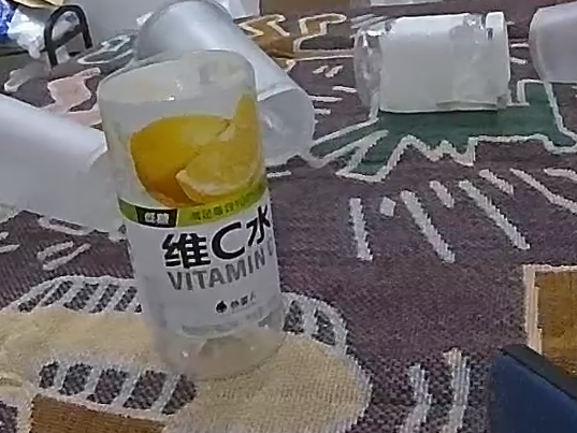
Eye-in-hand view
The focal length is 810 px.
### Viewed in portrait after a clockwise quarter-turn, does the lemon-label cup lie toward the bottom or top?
top

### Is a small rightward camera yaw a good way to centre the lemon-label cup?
no

